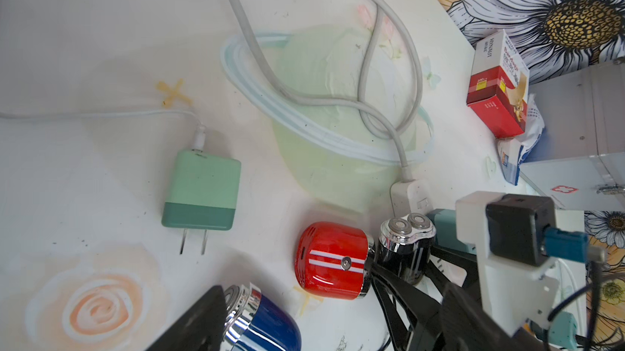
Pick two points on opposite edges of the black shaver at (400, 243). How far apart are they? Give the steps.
Physical size ≈ 5.1 cm
Opposite edges: (378, 237), (430, 253)
Apparent size = sqrt((430 - 378)^2 + (253 - 237)^2) = 54 px
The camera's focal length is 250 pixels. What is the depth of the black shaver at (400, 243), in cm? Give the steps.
Distance from the camera = focal length * physical size / apparent size = 250 * 5.1 / 54 = 23.6 cm
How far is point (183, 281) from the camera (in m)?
0.172
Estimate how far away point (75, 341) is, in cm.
14.1
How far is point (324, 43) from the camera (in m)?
0.263
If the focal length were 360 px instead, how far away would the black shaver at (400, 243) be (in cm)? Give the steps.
Distance from the camera = focal length * physical size / apparent size = 360 * 5.1 / 54 = 34.0 cm
